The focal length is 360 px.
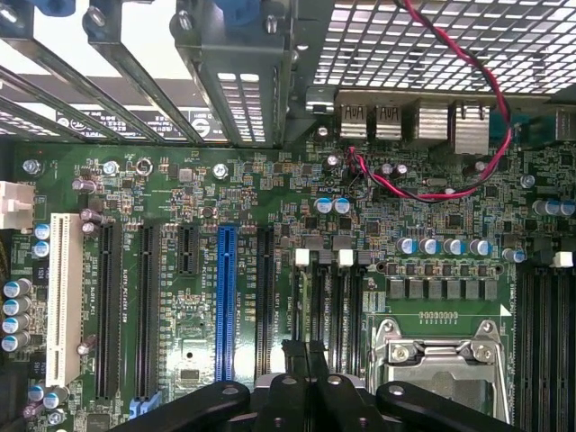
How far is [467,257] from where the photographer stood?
0.641 ft

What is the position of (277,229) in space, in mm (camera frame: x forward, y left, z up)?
(192, 5, -5)

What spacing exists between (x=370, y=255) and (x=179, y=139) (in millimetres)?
113

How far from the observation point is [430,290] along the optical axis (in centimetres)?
19.0

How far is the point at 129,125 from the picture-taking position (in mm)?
158

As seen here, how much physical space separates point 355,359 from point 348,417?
118 millimetres

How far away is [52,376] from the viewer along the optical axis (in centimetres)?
17.3

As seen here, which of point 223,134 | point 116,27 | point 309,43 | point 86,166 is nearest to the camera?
point 116,27

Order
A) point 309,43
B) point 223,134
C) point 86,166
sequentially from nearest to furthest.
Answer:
point 309,43
point 223,134
point 86,166

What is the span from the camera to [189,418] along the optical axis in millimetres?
78

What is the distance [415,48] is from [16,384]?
0.235 metres

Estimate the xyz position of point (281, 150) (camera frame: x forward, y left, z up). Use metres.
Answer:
(0.193, 0.003, 0.038)

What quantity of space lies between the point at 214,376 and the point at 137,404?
39 mm

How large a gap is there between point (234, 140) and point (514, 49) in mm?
121

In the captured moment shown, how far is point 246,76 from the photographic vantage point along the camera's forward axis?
99 millimetres

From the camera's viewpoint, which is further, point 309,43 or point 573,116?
point 573,116

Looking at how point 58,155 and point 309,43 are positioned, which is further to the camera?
point 58,155

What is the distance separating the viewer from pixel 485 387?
0.631ft

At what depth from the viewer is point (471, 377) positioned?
188 mm

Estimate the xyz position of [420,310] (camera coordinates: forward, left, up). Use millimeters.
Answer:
(194, -73, -50)

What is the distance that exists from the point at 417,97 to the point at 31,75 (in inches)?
5.88

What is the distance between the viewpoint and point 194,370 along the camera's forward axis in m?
0.189

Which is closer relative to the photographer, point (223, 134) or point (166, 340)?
point (223, 134)
